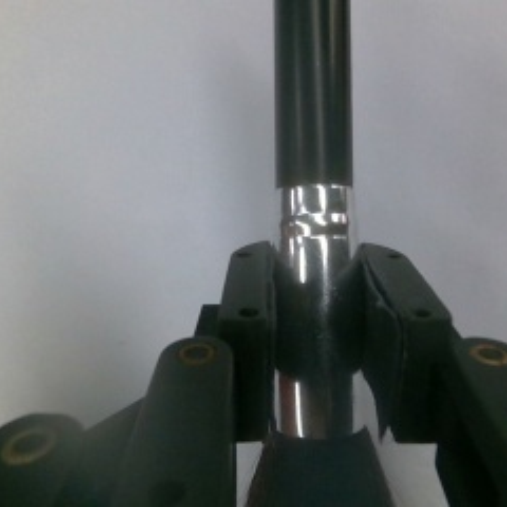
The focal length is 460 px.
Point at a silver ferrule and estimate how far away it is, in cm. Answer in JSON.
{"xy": [315, 231], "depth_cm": 8.0}
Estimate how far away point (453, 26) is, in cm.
17.5
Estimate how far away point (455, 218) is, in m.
0.154
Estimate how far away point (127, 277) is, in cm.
15.7
